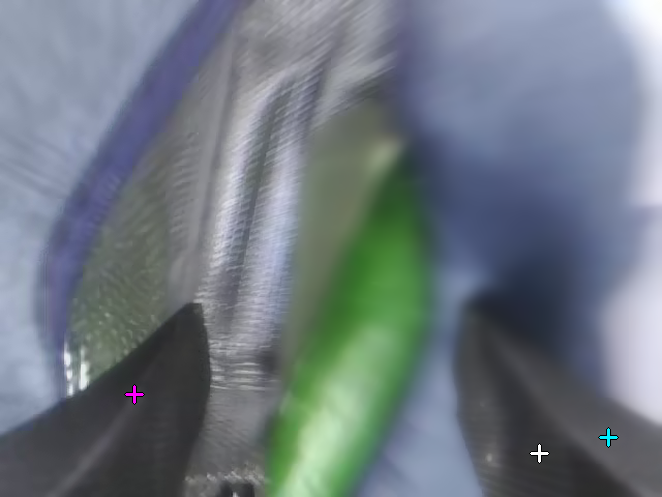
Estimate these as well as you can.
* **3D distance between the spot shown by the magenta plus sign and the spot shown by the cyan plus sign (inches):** 2.7
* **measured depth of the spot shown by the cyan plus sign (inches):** 2.7
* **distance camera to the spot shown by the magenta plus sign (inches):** 3.2
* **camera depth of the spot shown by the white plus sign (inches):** 3.0
